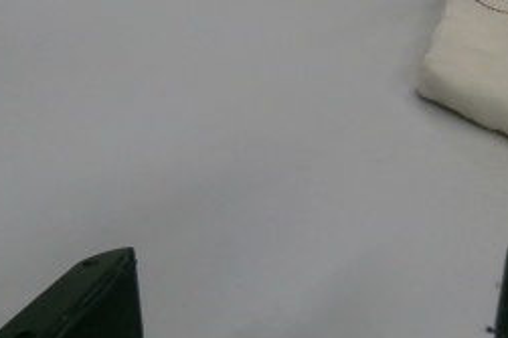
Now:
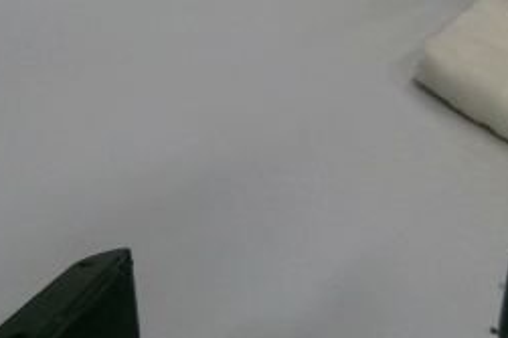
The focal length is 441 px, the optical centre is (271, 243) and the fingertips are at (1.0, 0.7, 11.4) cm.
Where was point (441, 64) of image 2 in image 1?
[448, 80]
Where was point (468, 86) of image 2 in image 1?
[481, 98]
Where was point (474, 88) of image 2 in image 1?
[487, 99]
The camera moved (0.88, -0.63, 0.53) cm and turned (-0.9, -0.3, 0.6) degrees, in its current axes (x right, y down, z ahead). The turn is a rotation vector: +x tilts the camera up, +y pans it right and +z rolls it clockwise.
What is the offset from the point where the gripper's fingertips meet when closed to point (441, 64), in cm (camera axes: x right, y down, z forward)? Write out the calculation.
Same point in image 1: (448, 80)
Lens distortion: small
Without the rotation = (448, 80) rotated by (0.9, 0.3, -0.6) degrees = (450, 70)
Shift in x = 450 - 441 = 9 px, too small to triangulate
Depth by eye ≈ 21.1 cm
Right of the camera = (x - centre x) · depth / focal length = (441 - 271) · 21.1 / 441 = 8.1 cm
Down from the camera = (y - centre y) · depth / focal length = (64 - 243) · 21.1 / 441 = -8.6 cm
From the fingertips = (right, down, depth) - fingertips = (8.1, -8.6, 21.1) - (1.0, 0.7, 11.4) = (7.1, -9.3, 9.7) cm
Between the fingers? no
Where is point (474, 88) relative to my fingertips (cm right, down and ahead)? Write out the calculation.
Same point in image 1: (487, 99)
Lens distortion: small, but the parallax is too slight for a reliable depth
Depth by eye ≈ 20.6 cm
Right of the camera = (x - centre x) · depth / focal length = (474 - 271) · 20.6 / 441 = 9.5 cm
Down from the camera = (y - centre y) · depth / focal length = (88 - 243) · 20.6 / 441 = -7.2 cm
From the fingertips = (right, down, depth) - fingertips = (9.5, -7.2, 20.6) - (1.0, 0.7, 11.4) = (8.5, -7.9, 9.2) cm
Between the fingers? no
